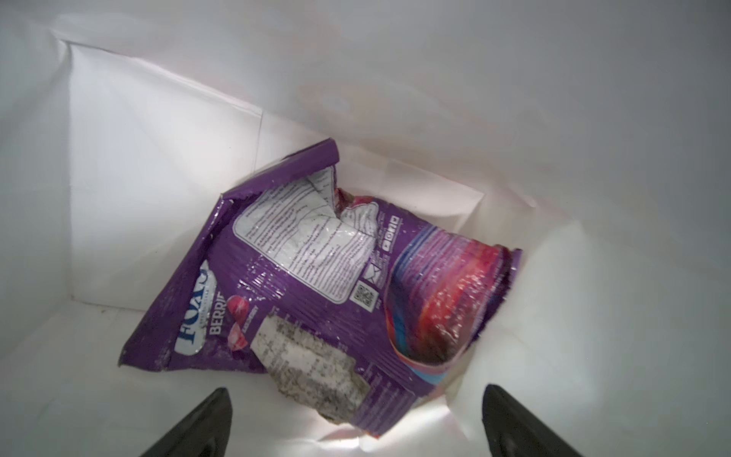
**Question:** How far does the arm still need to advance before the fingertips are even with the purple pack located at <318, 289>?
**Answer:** about 0.04 m

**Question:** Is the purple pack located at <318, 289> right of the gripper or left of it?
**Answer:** left

